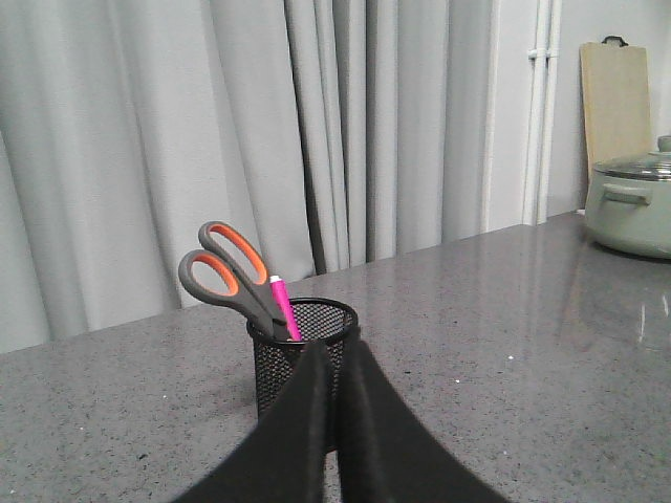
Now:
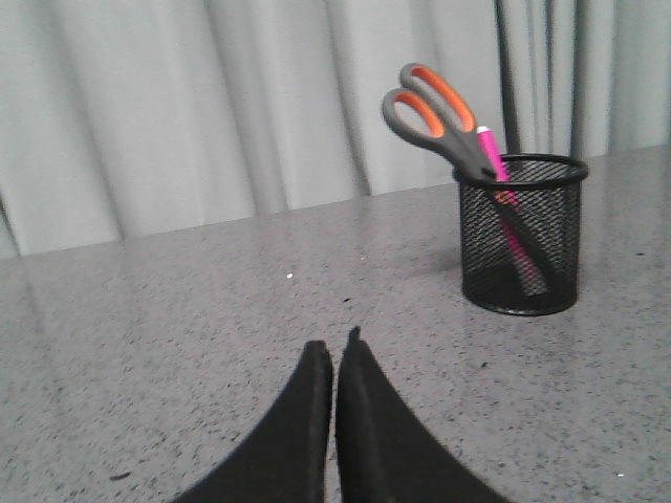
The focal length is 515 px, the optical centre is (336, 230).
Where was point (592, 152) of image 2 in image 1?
[383, 254]
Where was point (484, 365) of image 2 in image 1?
out of view
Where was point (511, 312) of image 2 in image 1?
hidden
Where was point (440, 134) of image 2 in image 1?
[235, 291]
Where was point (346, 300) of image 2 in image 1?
[142, 457]
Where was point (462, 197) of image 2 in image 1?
[254, 350]
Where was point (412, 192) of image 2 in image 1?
hidden
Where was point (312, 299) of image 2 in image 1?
[105, 458]
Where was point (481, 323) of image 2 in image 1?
hidden
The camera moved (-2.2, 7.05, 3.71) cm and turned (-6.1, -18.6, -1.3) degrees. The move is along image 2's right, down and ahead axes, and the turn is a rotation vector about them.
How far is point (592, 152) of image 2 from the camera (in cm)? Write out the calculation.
Match in image 1: (383, 254)
Lens distortion: small
Corrected for the turn = (383, 254) rotated by (6.1, 18.6, 1.3) degrees = (564, 201)
Disparity in y = 201 - 152 = 49 px
Pixels from centre = 201 - 230 = -29 px
Depth = (focal length × move down - pixels from centre × move ahead) / disparity = (515 × 7.05 - (-29) × 3.71) / 49 = (3630.75 - (-107.59)) / 49 = 3738.34 / 49 = 76.3 cm
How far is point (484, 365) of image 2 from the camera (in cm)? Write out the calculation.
Match in image 1: out of view, so can't triangulate
Estimated depth ≈ 30.3 cm
